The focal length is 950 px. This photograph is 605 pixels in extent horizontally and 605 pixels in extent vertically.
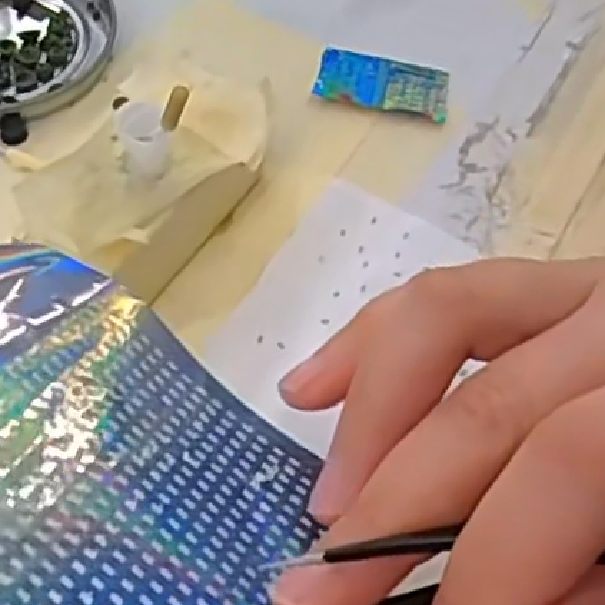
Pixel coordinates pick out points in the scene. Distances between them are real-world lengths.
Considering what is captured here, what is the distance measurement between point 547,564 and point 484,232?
0.531 feet

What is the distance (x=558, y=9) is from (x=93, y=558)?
0.916 ft

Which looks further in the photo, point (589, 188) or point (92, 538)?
point (589, 188)

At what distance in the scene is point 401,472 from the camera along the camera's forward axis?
0.168m

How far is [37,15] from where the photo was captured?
32.7cm

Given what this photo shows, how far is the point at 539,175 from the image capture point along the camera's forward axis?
1.014 ft

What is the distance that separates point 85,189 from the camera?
0.814ft

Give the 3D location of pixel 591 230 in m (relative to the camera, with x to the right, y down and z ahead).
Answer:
(0.090, -0.023, 0.298)

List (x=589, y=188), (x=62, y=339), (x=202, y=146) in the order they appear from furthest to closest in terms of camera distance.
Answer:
(x=589, y=188)
(x=202, y=146)
(x=62, y=339)

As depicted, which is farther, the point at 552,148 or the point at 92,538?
the point at 552,148

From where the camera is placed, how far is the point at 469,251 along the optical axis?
0.292 m

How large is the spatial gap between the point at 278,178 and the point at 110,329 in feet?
0.391

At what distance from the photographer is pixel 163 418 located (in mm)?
187

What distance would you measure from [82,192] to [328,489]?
11.2 cm

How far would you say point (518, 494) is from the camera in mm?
148

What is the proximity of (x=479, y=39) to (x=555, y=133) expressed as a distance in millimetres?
49

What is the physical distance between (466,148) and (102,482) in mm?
189

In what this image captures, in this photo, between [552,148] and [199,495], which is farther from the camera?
[552,148]

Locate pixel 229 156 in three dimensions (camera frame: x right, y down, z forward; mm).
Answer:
(-20, -41, 258)

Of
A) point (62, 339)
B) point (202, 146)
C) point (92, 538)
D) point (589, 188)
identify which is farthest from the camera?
point (589, 188)

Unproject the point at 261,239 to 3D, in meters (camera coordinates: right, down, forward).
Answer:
(-0.013, -0.020, 0.287)

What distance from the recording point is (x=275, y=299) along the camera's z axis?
273 mm

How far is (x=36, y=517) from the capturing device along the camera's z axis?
0.522 feet
